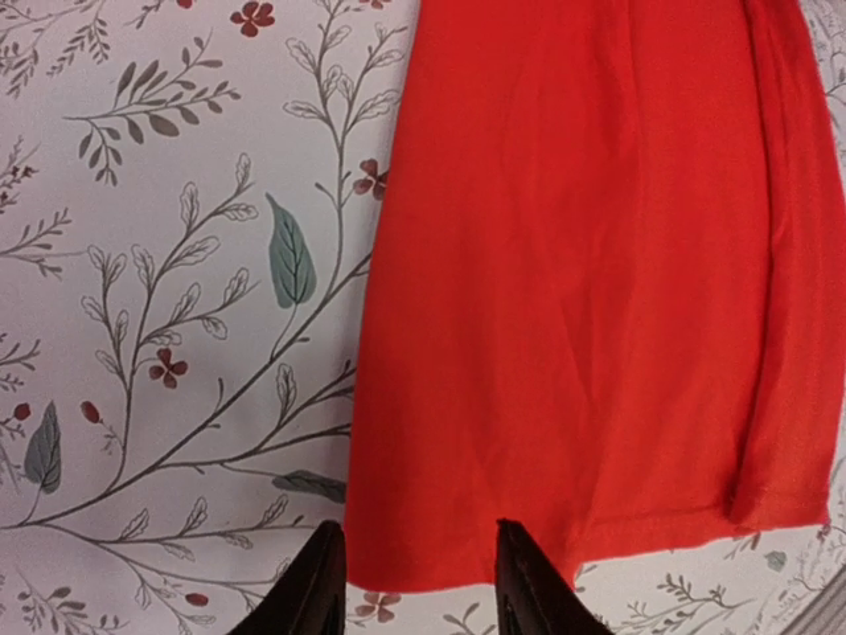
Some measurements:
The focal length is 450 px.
the red cloth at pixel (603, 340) distance (gripper tips): 9.2 centimetres
